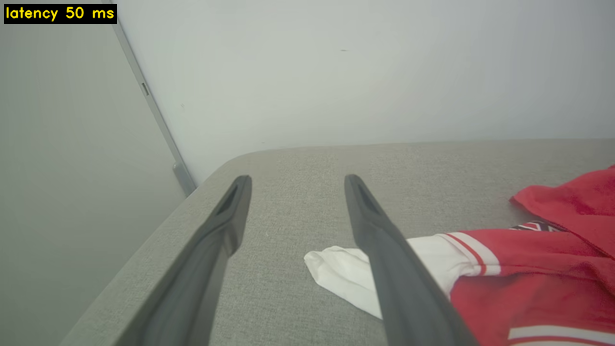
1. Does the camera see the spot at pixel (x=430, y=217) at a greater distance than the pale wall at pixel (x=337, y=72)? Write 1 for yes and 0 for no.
0
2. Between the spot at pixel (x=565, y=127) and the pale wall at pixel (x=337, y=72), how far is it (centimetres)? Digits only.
56.3
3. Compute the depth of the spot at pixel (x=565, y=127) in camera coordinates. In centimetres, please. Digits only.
52.3
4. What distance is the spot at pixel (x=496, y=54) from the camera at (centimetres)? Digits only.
48.5
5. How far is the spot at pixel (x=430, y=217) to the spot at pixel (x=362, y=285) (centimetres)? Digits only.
11.8
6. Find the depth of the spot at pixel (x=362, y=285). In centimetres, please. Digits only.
20.4
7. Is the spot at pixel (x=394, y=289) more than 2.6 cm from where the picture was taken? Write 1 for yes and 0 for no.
1
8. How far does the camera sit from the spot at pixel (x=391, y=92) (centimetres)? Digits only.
57.5
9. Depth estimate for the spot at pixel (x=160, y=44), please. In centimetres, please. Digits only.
64.6
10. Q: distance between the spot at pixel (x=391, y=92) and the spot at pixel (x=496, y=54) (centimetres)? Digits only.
22.5
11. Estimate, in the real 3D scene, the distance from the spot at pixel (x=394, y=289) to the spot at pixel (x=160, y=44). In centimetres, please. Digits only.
81.6
